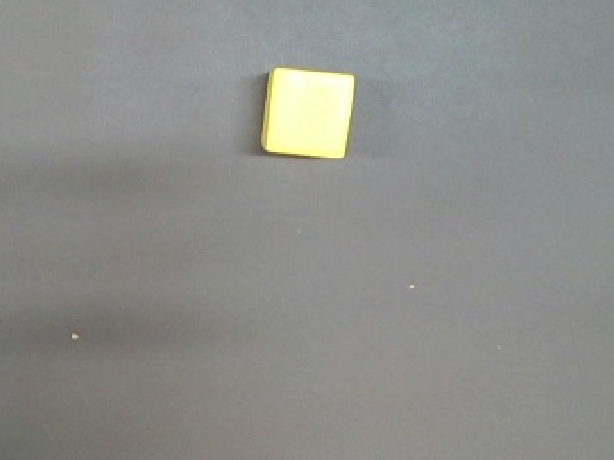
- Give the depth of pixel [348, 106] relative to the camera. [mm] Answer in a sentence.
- I'd estimate 435 mm.
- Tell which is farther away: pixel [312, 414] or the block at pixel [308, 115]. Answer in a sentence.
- I think pixel [312, 414].
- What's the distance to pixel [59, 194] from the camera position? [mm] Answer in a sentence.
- It's about 465 mm away.
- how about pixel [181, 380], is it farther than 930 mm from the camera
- Nope
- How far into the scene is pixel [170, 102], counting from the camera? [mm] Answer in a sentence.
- It's 464 mm away.
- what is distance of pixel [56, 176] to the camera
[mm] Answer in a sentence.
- Pixel [56, 176] sits about 463 mm away.
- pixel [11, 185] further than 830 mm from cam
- Nope
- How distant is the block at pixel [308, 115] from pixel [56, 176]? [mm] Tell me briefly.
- Somewhere around 176 mm.
